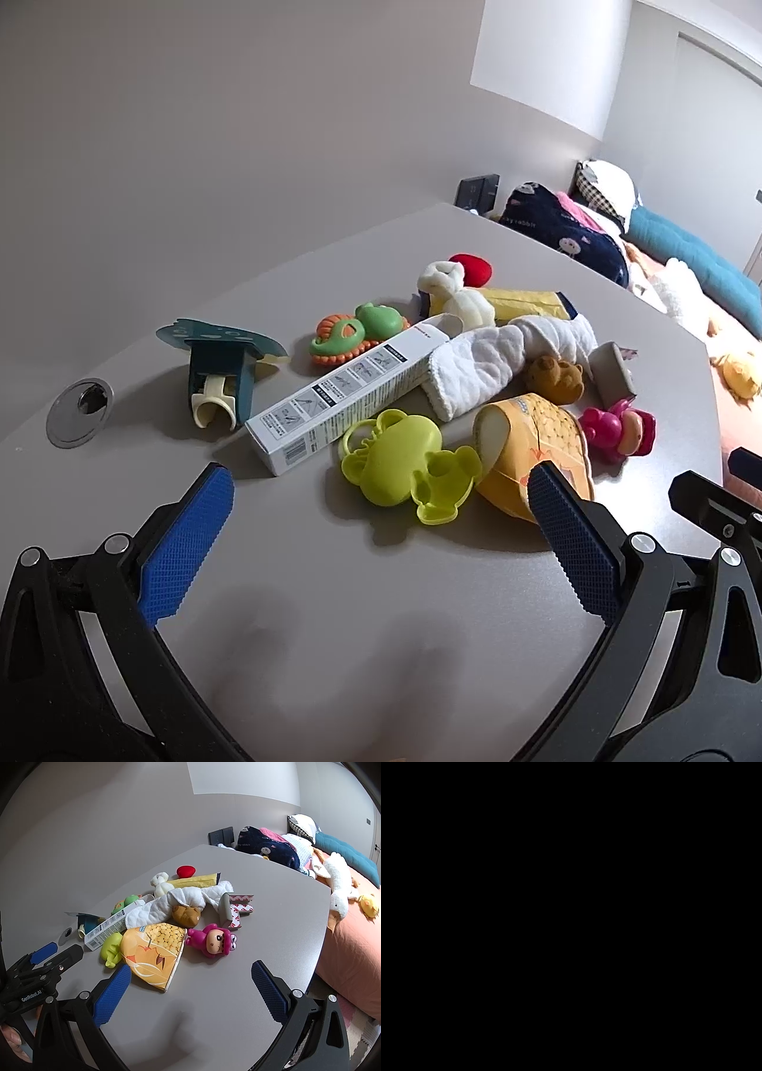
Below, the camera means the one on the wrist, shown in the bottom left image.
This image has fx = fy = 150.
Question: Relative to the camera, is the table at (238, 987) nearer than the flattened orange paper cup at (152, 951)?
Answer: yes

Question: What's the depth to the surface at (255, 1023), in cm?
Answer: 12.9cm

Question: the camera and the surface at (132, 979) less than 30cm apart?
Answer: yes

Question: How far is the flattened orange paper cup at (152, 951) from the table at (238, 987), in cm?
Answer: 12.3cm

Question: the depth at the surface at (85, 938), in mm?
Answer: 238mm

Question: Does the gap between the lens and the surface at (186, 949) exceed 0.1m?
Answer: yes

